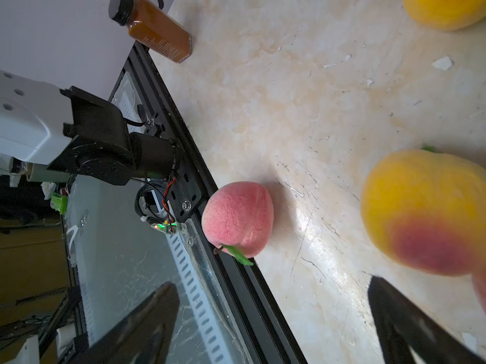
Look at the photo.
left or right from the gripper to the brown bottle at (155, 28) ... left
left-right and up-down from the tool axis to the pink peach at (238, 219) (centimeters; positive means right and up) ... (-3.3, -3.0)
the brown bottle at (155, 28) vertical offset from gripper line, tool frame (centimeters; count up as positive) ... +13.7
